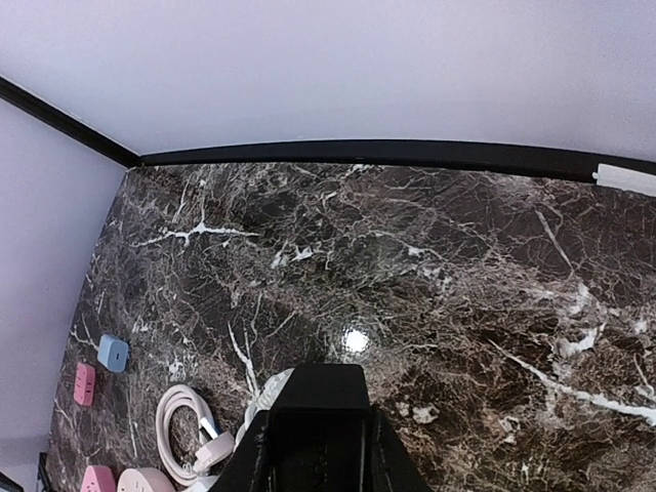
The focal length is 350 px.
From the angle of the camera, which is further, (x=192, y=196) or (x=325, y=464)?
(x=192, y=196)

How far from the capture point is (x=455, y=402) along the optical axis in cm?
18.9

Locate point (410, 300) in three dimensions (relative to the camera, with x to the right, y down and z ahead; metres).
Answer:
(0.061, 0.036, 0.228)

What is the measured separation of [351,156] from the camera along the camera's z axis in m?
0.312

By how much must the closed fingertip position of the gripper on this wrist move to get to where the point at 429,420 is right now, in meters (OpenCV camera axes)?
(0.069, 0.056, 0.099)

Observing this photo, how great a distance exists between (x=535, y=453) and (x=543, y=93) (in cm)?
21.2

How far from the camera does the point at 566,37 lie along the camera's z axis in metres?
0.124

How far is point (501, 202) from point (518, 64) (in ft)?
0.303

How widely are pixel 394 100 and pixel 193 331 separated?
0.944 ft

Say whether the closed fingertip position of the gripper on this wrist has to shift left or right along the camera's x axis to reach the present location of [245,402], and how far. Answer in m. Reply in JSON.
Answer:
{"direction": "left", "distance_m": 0.063}

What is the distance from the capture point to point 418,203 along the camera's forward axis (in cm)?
24.9

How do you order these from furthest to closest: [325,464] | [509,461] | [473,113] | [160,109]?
[160,109] > [473,113] > [509,461] > [325,464]

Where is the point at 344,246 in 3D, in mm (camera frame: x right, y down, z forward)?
(20, 0, 273)

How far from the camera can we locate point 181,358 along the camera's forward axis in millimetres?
339

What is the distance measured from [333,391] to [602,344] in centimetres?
16.9

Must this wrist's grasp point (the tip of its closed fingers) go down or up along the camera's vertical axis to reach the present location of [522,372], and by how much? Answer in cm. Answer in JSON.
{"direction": "down", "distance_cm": 2.2}

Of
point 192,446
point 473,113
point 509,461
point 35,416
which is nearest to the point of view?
point 509,461

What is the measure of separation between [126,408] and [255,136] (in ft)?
1.243

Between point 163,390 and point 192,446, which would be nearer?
point 192,446

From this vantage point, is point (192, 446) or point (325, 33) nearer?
point (325, 33)

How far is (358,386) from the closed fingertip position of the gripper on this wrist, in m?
0.016

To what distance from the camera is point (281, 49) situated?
0.742 ft

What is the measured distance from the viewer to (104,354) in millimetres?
392

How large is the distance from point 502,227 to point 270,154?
26.2 centimetres

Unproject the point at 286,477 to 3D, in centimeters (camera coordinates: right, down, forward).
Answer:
(-0.8, 5.8, 7.5)

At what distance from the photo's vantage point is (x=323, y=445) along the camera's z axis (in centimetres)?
7.7

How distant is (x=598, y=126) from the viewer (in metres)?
0.167
